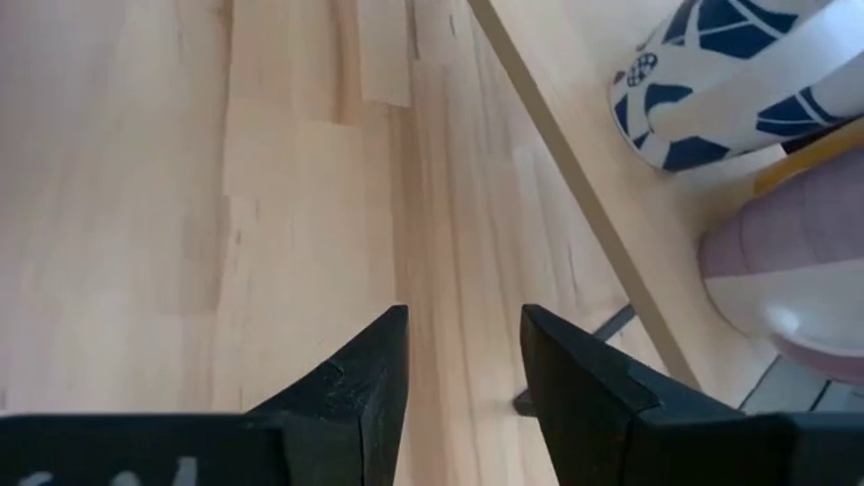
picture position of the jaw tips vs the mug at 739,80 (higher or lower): lower
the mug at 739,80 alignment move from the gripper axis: right by 0.11 meters / up by 0.06 meters
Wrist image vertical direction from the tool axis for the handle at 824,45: up
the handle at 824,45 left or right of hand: right
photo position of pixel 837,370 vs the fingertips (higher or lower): lower
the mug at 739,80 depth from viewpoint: 0.17 meters
